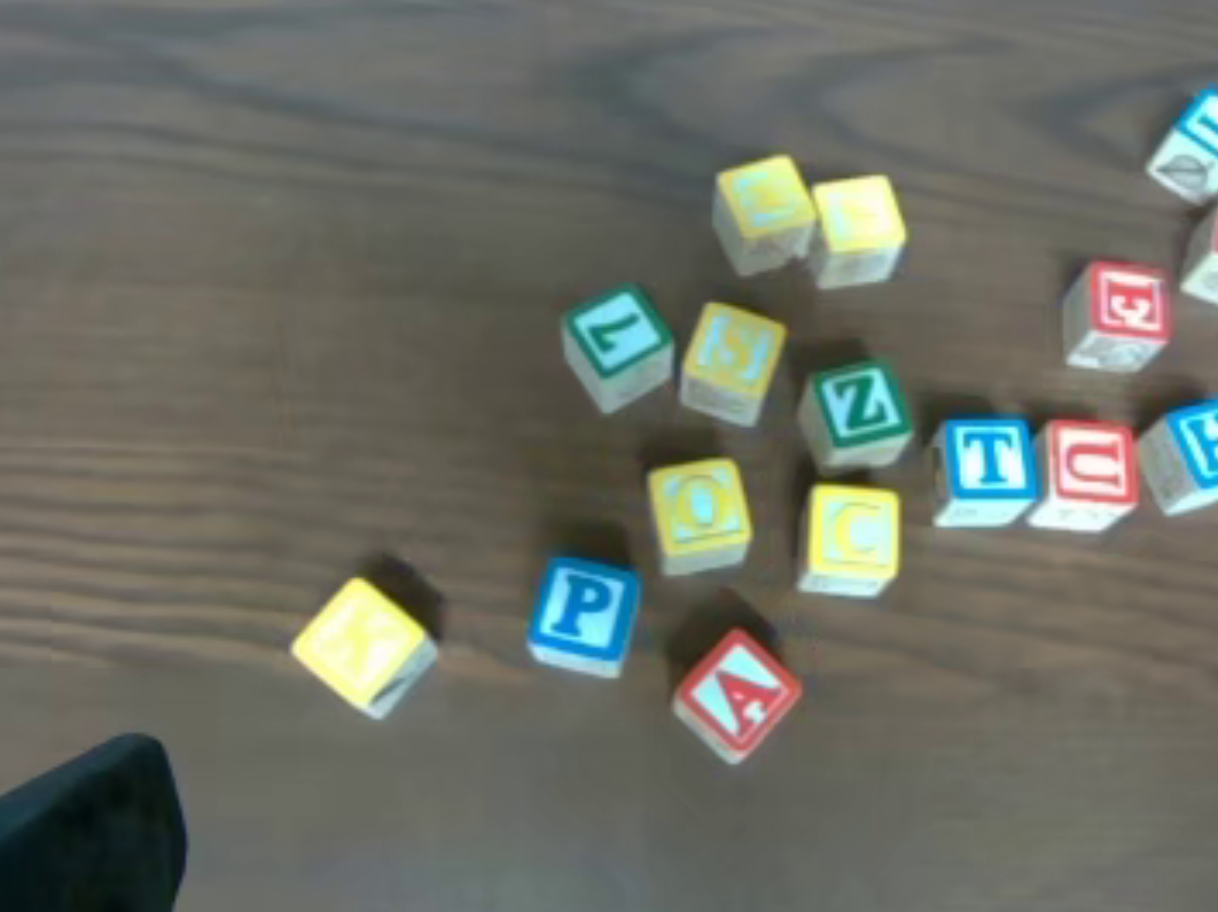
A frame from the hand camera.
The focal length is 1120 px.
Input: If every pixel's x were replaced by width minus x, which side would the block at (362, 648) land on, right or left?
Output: Right.
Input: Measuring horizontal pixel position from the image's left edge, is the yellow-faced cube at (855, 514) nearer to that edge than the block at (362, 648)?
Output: No.
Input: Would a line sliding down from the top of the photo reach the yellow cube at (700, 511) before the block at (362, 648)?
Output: Yes.
